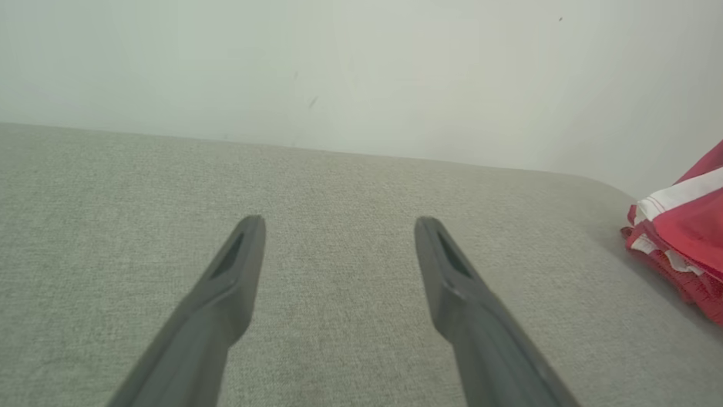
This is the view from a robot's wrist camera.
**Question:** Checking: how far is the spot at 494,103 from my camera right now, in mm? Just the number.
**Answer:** 699

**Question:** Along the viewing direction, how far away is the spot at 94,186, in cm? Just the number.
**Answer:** 24.0

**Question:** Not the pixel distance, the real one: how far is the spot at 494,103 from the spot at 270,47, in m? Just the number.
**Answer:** 0.408

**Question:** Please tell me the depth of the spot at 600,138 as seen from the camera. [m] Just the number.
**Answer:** 0.848

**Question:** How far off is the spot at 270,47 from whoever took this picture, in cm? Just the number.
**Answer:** 51.1

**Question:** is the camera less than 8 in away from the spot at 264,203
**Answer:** No

